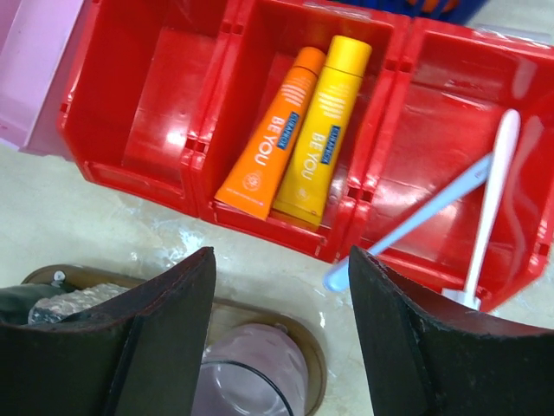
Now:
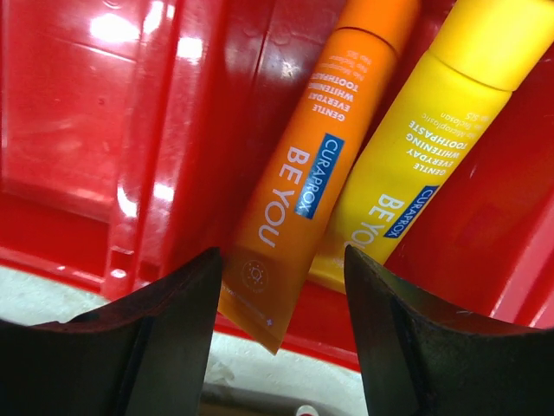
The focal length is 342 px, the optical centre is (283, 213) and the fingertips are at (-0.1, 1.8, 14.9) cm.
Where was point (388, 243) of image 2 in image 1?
[325, 168]
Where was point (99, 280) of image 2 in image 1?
[175, 190]
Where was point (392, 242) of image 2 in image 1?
[327, 168]
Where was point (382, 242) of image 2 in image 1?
[321, 168]
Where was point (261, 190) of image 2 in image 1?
[256, 136]
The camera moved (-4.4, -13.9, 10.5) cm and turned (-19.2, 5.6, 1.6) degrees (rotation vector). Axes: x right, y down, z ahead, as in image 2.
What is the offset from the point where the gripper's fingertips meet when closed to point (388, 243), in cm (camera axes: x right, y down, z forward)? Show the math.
Same point in image 1: (325, 168)
Lens distortion: small
With the camera's turn undone = (325, 168) rotated by (19.2, -5.6, -1.6) degrees = (291, 41)
Shift in y = 41 - 243 = -202 px
Pixels from centre = 41 - 213 = -172 px
Depth = (focal length * move down - pixels from centre * move ahead) / shift = (342 * (-13.9) - (-172) * 10.5) / (-202) = (-4753.8 - (-1806)) / (-202) = -2947.8 / (-202) = 14.6 cm
Right of the camera = (x - centre x) * depth / focal length = (388 - 283) * 14.6 / 342 = 4.5 cm
Down from the camera = (y - centre y) * depth / focal length = (243 - 213) * 14.6 / 342 = 1.3 cm
Offset = (right, down, depth) - fingertips = (4.5, 1.3, 14.6) - (-0.1, 1.8, 14.9) = (4.6, -0.5, -0.3) cm
If I closed now, would that point be between the fingertips? maybe
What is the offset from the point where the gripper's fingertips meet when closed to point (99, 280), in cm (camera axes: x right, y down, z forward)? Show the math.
Same point in image 1: (175, 190)
Lens distortion: small
With the camera's turn undone = (175, 190) rotated by (19.2, -5.6, -1.6) degrees = (123, 68)
Shift in y = 68 - 280 = -212 px
Pixels from centre = 68 - 213 = -145 px
Depth = (focal length * move down - pixels from centre * move ahead) / shift = (342 * (-13.9) - (-145) * 10.5) / (-212) = (-4753.8 - (-1522.5)) / (-212) = -3231.3 / (-212) = 15.2 cm
Right of the camera = (x - centre x) * depth / focal length = (99 - 283) * 15.2 / 342 = -8.2 cm
Down from the camera = (y - centre y) * depth / focal length = (280 - 213) * 15.2 / 342 = 3.0 cm
Offset = (right, down, depth) - fingertips = (-8.2, 3.0, 15.2) - (-0.1, 1.8, 14.9) = (-8.1, 1.2, 0.3) cm
If I closed now, would that point be between the fingertips? no
